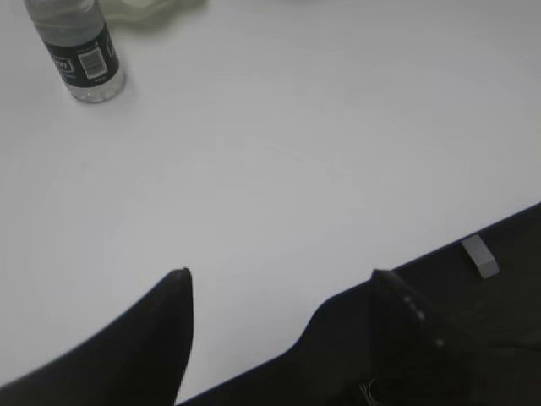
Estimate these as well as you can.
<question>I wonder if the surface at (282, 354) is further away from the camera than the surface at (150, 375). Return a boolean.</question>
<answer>True</answer>
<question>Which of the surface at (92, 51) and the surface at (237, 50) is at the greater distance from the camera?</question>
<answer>The surface at (237, 50).</answer>
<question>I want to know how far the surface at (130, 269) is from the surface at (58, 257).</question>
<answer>0.063 meters.</answer>
